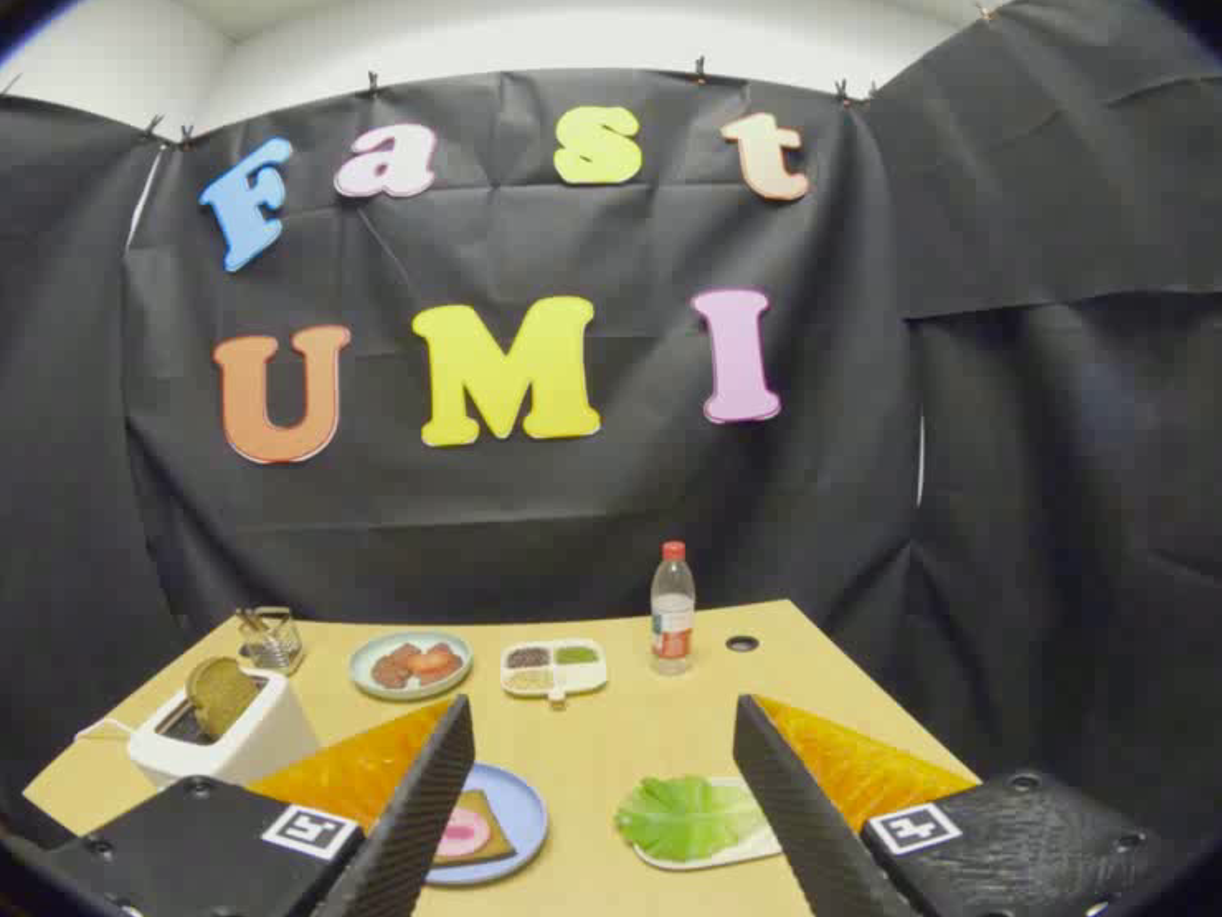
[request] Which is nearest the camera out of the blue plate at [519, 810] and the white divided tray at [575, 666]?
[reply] the blue plate
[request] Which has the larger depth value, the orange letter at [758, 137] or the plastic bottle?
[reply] the orange letter
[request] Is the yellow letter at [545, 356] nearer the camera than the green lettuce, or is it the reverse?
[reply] the green lettuce
